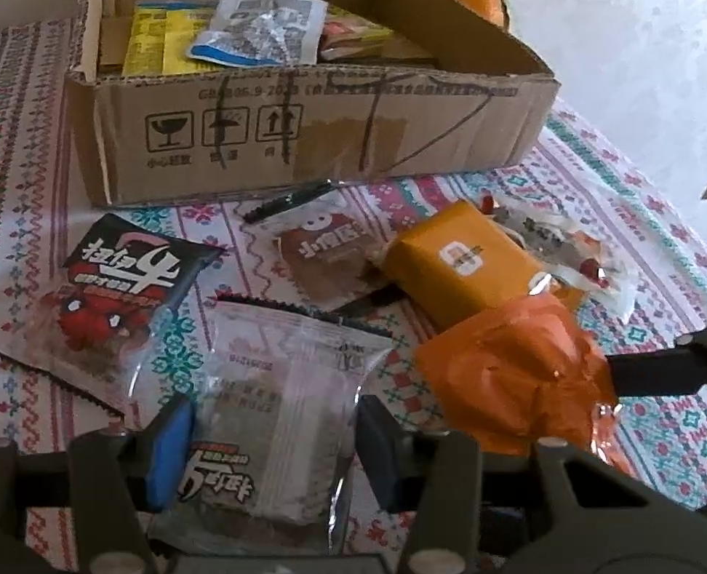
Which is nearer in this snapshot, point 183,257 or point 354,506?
point 354,506

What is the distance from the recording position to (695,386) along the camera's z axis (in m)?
0.175

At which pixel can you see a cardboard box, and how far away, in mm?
[211, 140], 225 mm

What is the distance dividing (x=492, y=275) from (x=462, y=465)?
0.138 meters

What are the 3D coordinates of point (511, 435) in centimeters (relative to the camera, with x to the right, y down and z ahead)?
(5.7, 5.2, 18.3)

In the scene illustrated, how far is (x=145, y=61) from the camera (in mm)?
284

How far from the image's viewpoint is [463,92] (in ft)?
0.836

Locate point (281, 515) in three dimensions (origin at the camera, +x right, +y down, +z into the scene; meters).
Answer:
(-0.017, 0.057, 0.127)

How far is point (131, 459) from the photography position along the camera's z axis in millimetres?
94

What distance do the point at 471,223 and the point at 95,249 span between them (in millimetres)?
161

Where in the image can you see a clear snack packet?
(284, 387)

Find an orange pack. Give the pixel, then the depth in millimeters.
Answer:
(465, 263), 218 millimeters

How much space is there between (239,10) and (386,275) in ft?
0.761

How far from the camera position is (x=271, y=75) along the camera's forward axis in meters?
0.211

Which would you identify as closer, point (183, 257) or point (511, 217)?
point (183, 257)

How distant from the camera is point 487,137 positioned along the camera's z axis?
0.288m

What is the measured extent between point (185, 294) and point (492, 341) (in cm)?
11.8

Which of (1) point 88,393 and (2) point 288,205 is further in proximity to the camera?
(2) point 288,205

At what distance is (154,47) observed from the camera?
29.6 cm

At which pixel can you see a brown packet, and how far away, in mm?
[327,256], 238 mm

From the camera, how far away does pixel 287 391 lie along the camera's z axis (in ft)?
0.480

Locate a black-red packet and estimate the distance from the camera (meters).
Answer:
(131, 285), 0.191 meters
